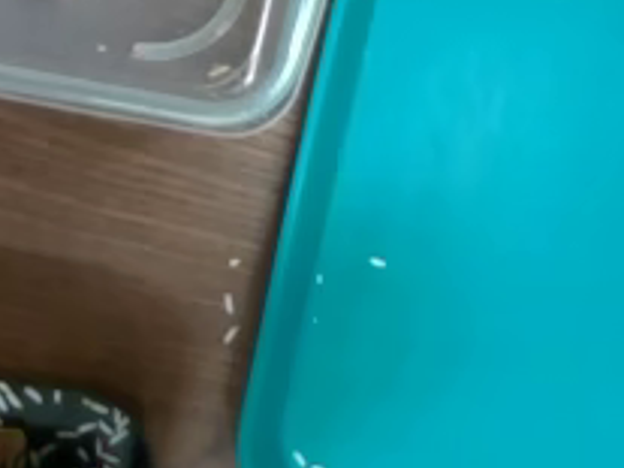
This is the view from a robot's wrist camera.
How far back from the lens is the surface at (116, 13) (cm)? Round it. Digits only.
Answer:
32
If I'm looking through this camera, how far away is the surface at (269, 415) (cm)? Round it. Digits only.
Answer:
34
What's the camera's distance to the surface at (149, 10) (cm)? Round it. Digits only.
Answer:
32
